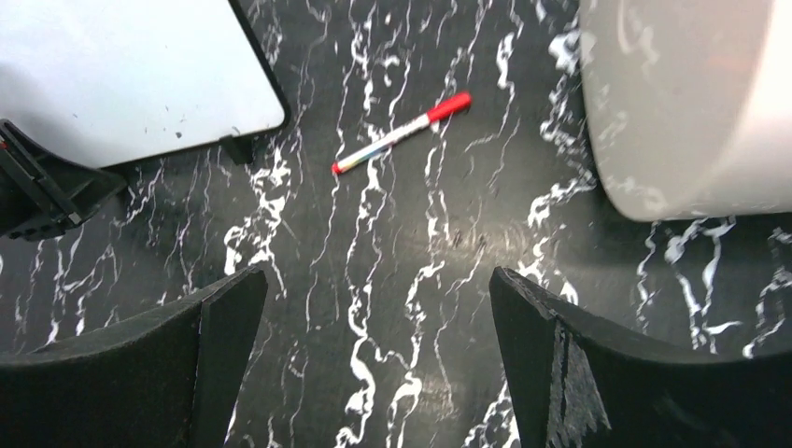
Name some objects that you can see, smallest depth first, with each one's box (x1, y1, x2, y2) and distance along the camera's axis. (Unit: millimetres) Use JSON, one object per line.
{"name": "white plastic container", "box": [580, 0, 792, 220], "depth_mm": 171}
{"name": "white board", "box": [0, 0, 286, 168], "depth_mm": 316}
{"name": "red and white marker", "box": [332, 91, 472, 175], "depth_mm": 362}

